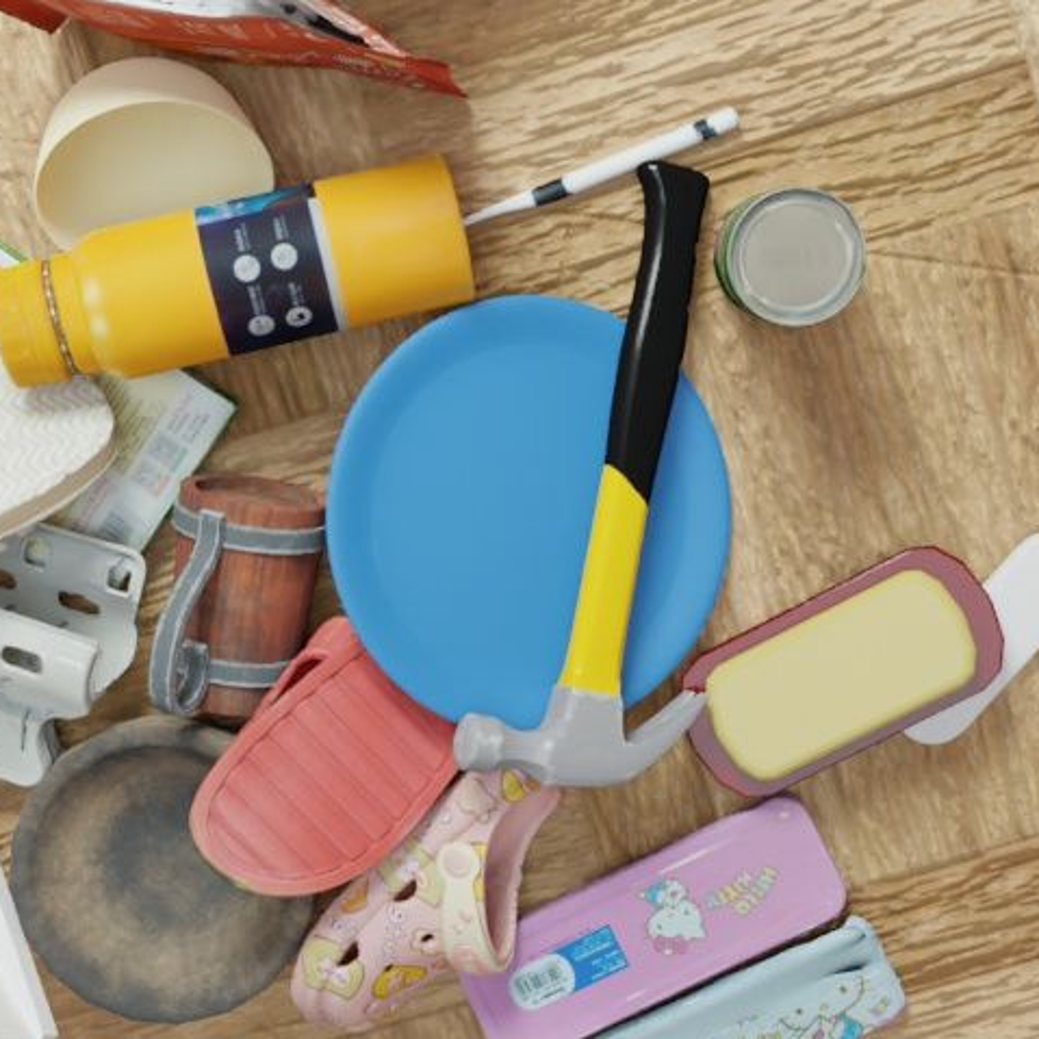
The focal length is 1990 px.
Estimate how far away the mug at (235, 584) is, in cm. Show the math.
Opposite edges: (258, 477), (223, 723)
Physical span parallel to the image plane ≈ 12.8 cm
Span in pixels = √((258 - 223)² + (723 - 477)²) = 248 px
Depth = focal length · physical span / span in pixels = 1990 · 12.8 / 248 = 102.7 cm
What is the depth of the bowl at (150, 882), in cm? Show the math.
Opposite edges: (82, 742), (221, 1015)
Physical span parallel to the image plane ≈ 16.3 cm
Span in pixels = √((221 - 82)² + (1015 - 742)²) = 306 px
Depth = focal length · physical span / span in pixels = 1990 · 16.3 / 306 = 106.0 cm
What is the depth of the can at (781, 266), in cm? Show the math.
Opposite edges: (714, 257), (866, 257)
Physical span parallel to the image plane ≈ 7.5 cm
Span in pixels = 866 - 714 = 152 px
Depth = focal length · physical span / span in pixels = 1990 · 7.5 / 152 = 98.2 cm
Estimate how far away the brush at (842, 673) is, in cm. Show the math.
Opposite edges: (694, 746), (991, 597)
Physical span parallel to the image plane ≈ 17.3 cm
Span in pixels = √((991 - 694)² + (746 - 597)²) = 332 px
Depth = focal length · physical span / span in pixels = 1990 · 17.3 / 332 = 103.7 cm
